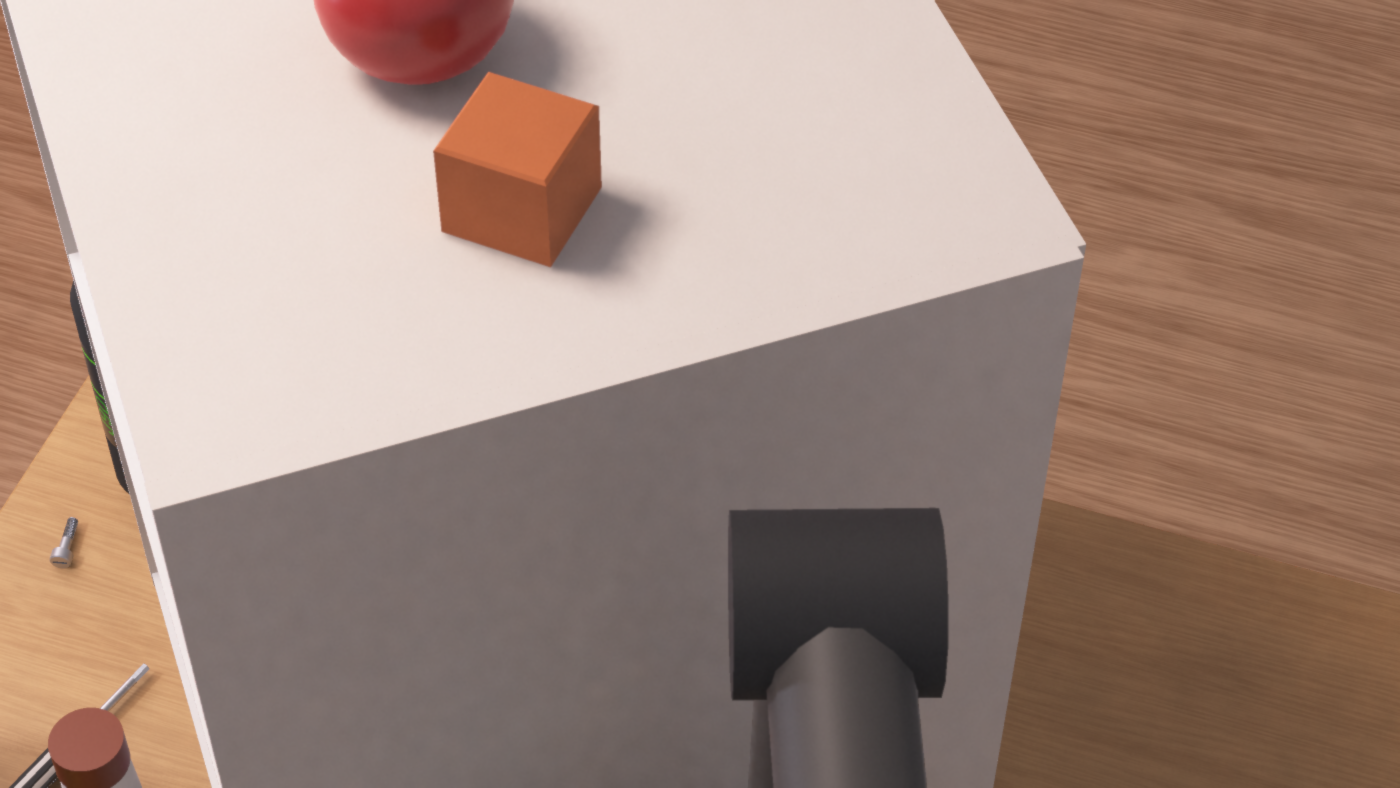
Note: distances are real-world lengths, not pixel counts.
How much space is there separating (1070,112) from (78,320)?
1.485 meters

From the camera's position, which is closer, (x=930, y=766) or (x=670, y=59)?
(x=670, y=59)

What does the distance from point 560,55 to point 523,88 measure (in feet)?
0.234

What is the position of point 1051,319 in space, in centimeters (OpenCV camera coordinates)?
(11.7, -2.5, 87.5)

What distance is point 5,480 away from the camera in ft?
7.584

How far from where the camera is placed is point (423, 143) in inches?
34.98

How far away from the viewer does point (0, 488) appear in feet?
7.565

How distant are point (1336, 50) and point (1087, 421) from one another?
0.574 meters

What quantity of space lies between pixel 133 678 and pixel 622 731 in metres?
0.446

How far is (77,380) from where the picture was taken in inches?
93.94

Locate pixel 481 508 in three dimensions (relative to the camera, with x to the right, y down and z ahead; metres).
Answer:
(-0.070, 0.037, 0.843)

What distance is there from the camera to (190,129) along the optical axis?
89.2cm

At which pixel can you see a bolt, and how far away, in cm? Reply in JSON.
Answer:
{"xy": [63, 551], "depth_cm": 138.3}

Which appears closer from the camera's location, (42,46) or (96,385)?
(42,46)

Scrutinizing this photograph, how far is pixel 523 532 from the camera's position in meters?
0.860

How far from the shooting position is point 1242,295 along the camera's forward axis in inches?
96.86

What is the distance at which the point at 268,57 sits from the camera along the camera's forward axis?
3.003ft

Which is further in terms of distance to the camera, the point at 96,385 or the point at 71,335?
the point at 71,335
